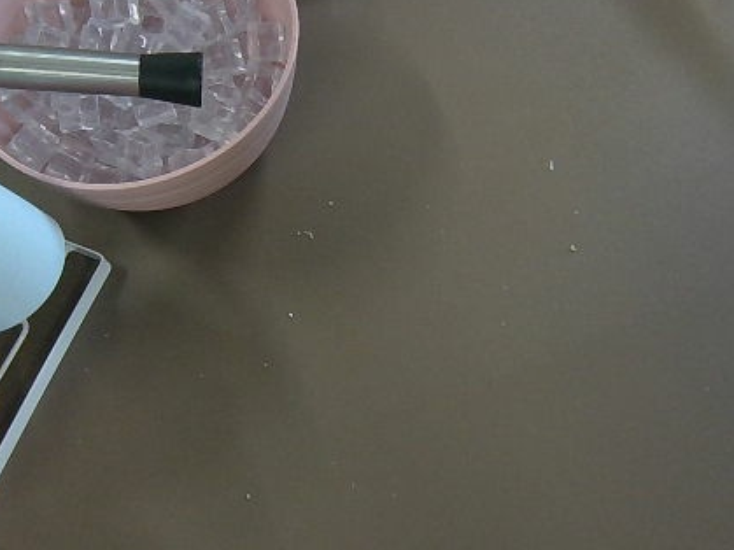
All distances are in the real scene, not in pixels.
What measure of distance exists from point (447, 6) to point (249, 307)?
264 mm

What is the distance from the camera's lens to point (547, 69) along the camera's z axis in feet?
1.849

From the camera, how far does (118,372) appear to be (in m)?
0.499

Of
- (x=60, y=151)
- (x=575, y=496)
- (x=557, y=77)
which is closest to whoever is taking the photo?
(x=575, y=496)

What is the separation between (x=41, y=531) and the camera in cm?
46.6

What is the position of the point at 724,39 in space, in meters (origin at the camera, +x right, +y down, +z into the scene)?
(0.249, -0.164, 0.565)

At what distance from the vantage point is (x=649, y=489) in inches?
17.92

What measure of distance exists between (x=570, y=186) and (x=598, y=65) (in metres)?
0.097

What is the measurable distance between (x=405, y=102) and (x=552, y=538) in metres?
0.297

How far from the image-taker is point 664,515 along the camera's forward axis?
1.475ft

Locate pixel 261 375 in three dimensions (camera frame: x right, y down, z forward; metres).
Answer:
(-0.063, 0.061, 0.493)

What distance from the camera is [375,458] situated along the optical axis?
47.1cm

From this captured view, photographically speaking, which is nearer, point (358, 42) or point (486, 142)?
point (486, 142)

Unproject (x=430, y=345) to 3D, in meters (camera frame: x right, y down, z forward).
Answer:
(0.038, 0.043, 0.494)

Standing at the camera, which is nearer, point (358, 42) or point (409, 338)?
point (409, 338)

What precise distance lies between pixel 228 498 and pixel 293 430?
0.173 feet

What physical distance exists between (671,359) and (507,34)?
9.99 inches

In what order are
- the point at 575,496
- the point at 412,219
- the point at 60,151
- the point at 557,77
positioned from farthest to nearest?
1. the point at 557,77
2. the point at 412,219
3. the point at 60,151
4. the point at 575,496

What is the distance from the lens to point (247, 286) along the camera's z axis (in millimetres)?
516

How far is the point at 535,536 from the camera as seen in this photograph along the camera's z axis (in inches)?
17.70

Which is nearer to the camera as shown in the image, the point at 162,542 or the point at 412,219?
the point at 162,542

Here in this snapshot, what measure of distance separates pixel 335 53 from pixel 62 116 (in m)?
0.193

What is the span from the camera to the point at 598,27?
1.885 ft
